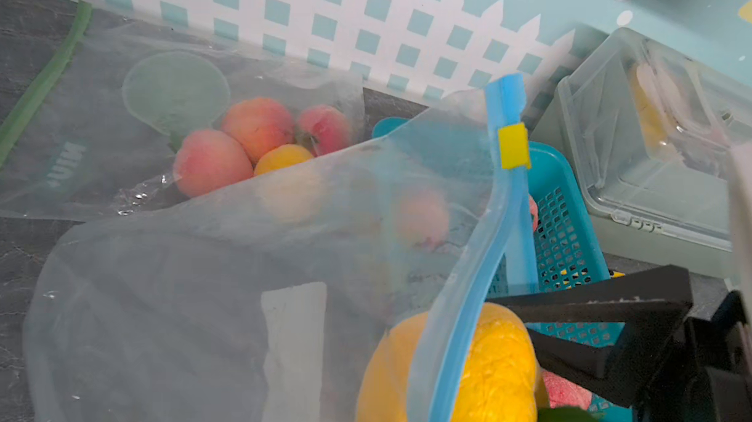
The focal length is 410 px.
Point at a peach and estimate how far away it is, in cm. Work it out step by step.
Position in the image: (257, 121)
Opposite edges: (235, 139), (287, 109)
Size in pixels = sqrt((287 - 235)^2 + (139 - 109)^2) = 60 px
Physical size: about 6.3 cm
Depth = focal length * physical size / size in pixels = 410 * 6.3 / 60 = 43.0 cm
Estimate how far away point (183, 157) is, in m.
0.385
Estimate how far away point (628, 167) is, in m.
0.485
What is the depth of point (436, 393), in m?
0.099
